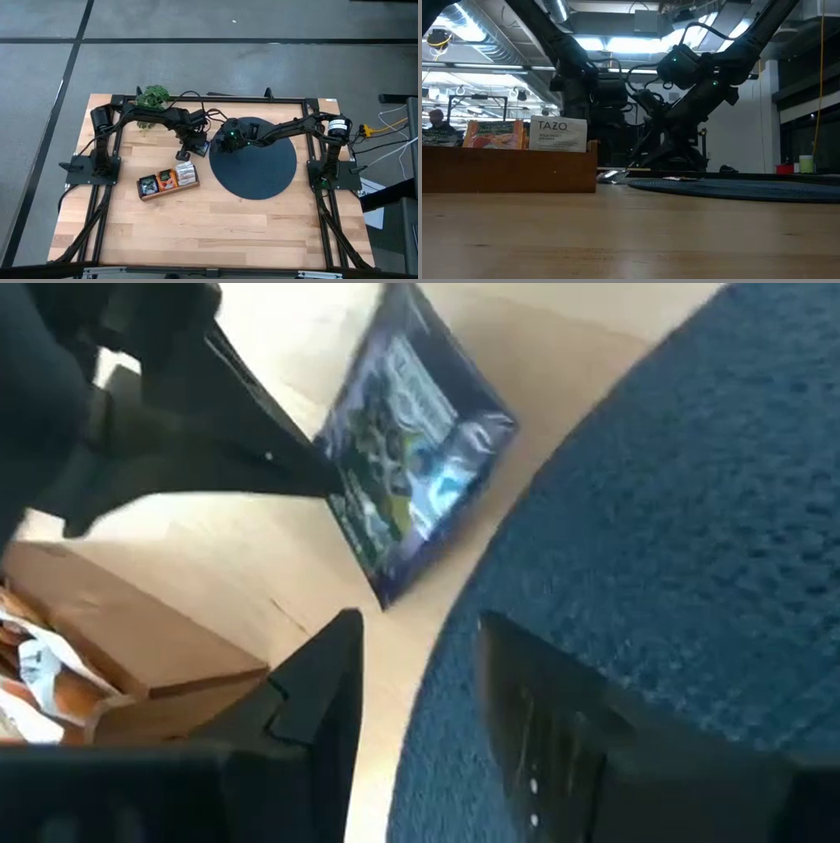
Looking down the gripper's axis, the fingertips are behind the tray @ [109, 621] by 9.3 cm.
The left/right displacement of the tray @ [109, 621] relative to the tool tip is 11.6 cm left.
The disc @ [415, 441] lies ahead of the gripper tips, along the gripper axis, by 5.8 cm.
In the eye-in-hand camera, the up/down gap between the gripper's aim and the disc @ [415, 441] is 3.0 cm up.
